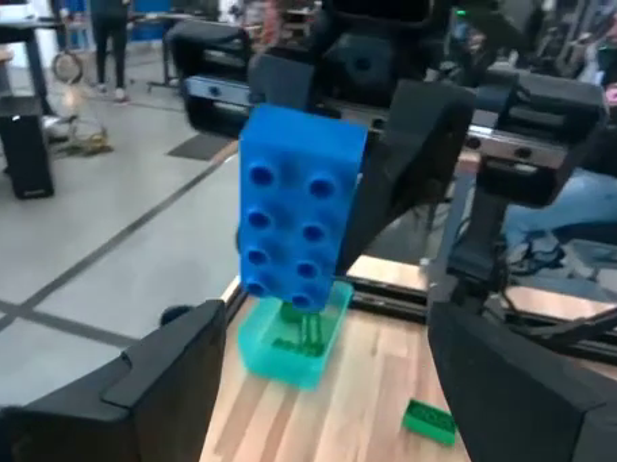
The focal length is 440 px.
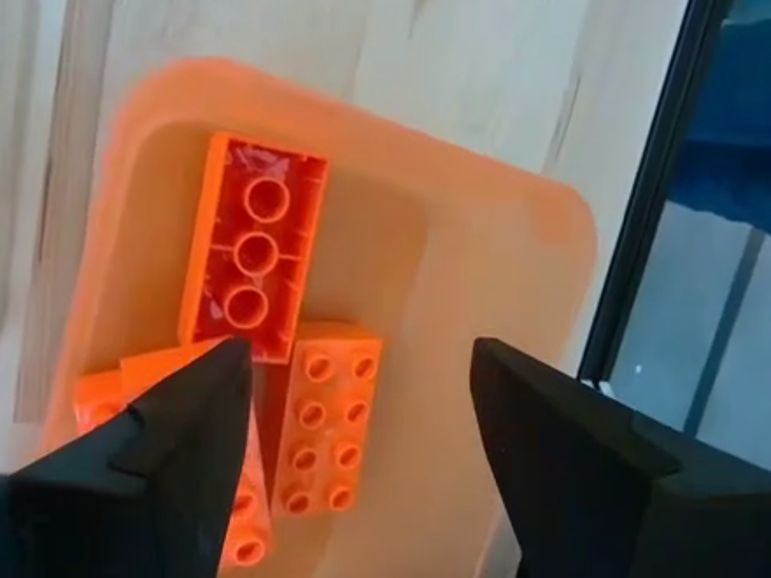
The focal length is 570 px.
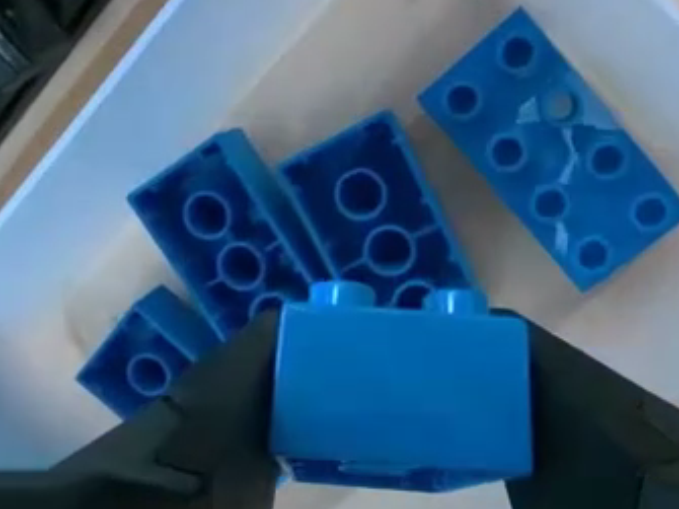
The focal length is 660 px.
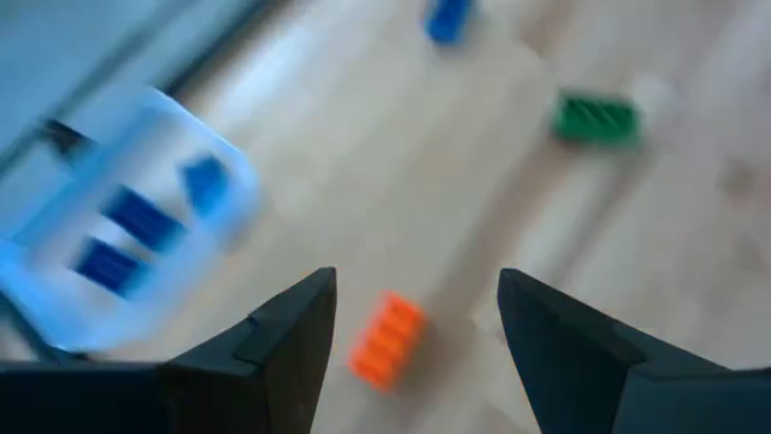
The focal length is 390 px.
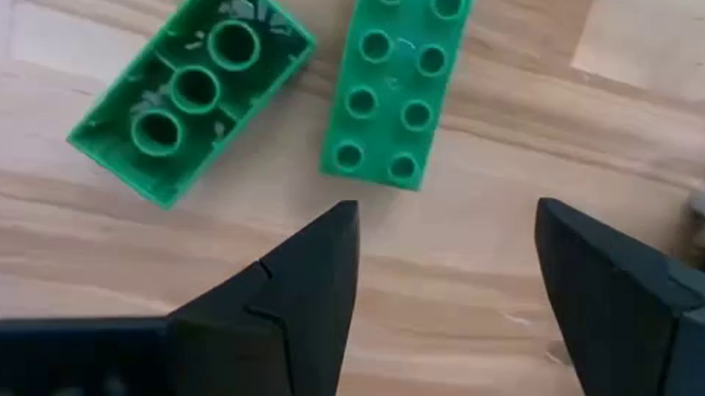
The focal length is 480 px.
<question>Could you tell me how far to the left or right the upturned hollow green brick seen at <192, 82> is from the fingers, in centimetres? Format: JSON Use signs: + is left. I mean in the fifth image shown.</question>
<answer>{"left_cm": 7.0}</answer>
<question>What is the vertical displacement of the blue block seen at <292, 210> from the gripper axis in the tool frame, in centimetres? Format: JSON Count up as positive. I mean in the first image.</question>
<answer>{"up_cm": 2.3}</answer>
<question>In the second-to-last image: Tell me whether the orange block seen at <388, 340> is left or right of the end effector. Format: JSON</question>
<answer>{"value": "left"}</answer>
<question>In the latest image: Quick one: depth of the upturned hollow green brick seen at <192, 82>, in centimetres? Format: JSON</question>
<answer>{"value_cm": 13.1}</answer>
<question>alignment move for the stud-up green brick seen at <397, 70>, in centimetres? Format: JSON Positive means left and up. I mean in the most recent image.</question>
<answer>{"left_cm": 1.4, "up_cm": 2.6}</answer>
